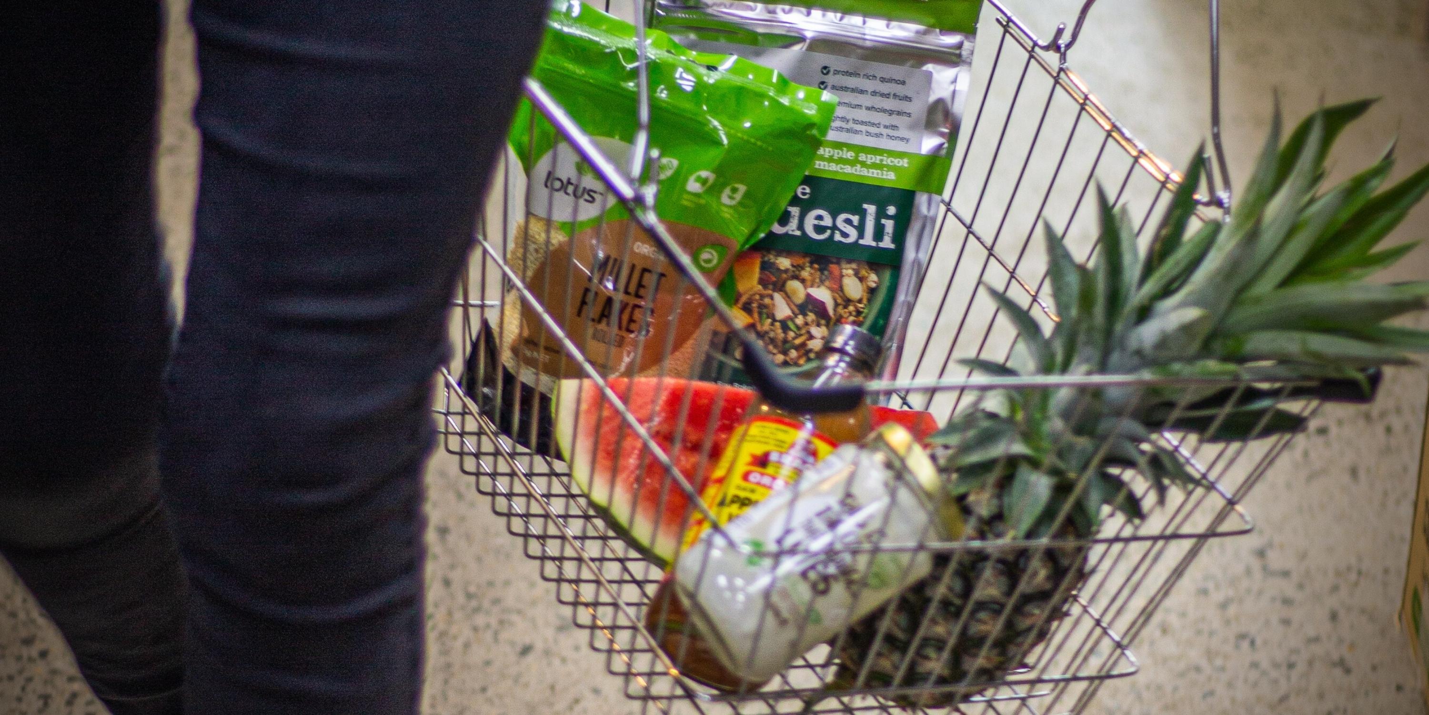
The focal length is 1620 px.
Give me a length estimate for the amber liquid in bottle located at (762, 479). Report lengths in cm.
17.2
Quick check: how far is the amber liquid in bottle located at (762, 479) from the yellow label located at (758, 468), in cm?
0.6
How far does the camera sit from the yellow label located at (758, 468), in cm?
74.8
